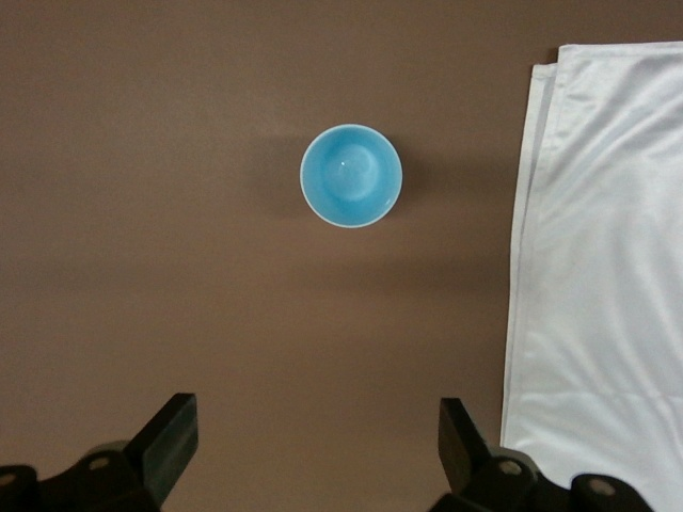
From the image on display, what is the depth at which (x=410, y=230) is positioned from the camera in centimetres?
40.3

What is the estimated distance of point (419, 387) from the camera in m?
0.442

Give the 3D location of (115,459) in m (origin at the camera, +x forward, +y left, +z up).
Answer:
(0.107, 0.060, -0.052)

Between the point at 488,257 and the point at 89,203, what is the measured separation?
39.5 cm

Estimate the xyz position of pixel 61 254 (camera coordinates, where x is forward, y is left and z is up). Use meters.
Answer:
(0.414, 0.286, 0.006)

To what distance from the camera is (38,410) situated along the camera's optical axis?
458 mm

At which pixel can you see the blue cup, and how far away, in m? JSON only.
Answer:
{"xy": [351, 176], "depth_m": 0.387}

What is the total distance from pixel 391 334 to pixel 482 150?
0.201 metres

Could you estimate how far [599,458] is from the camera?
1.504 feet

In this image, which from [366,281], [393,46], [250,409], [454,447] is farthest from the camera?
[250,409]

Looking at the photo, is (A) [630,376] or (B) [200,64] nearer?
(B) [200,64]

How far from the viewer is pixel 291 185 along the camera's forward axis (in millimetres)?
395

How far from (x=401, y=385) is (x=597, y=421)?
0.219m

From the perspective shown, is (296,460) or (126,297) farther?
(296,460)

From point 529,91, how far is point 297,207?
23.7 centimetres

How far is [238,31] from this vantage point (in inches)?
14.25

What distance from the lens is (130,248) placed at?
0.411m

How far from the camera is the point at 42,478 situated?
479 mm
